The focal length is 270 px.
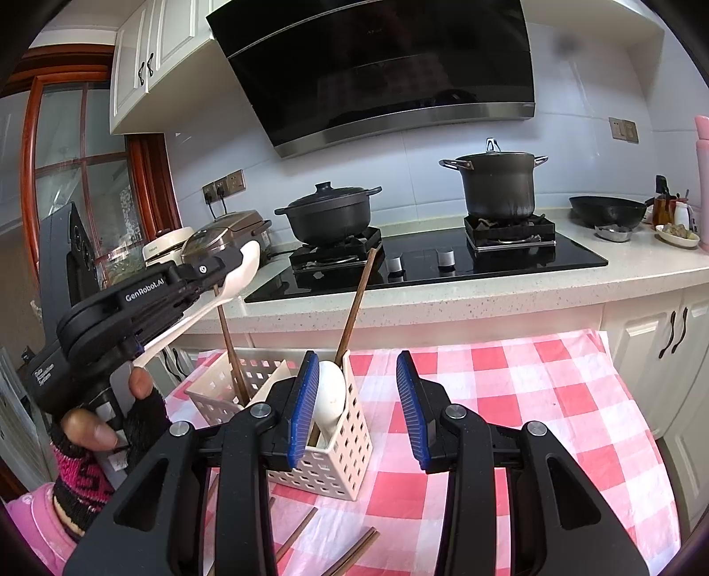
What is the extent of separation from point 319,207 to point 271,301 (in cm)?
24.8

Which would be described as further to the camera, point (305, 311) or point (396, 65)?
point (396, 65)

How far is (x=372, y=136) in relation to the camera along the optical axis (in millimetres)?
857

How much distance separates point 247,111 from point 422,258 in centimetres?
96.7

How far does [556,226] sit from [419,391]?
2.850 feet

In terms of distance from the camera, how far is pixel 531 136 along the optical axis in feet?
2.309

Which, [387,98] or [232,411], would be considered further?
[387,98]

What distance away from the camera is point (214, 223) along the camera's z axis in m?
0.816

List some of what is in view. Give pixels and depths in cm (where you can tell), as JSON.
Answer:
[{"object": "red-checked cloth", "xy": [510, 399], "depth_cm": 29.8}, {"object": "white slotted caddy", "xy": [337, 465], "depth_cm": 19.3}, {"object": "wok", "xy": [607, 211]}, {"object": "black hob", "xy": [443, 262], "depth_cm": 49.8}, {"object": "held spoon", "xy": [242, 270], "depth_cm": 20.4}, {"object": "rice cooker", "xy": [222, 235], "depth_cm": 76.8}]

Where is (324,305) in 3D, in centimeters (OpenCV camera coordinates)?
(-5.7, 2.1, 48.8)

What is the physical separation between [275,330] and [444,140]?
31.83 inches

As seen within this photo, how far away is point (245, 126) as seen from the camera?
93.4cm

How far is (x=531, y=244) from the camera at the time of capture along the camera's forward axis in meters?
0.527

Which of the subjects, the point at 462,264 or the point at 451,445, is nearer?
the point at 451,445

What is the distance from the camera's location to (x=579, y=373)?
0.285 m

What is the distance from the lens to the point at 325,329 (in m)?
0.480

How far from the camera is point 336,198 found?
0.622 meters

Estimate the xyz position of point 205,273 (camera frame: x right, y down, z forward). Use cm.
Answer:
(-10.4, -1.4, 16.8)
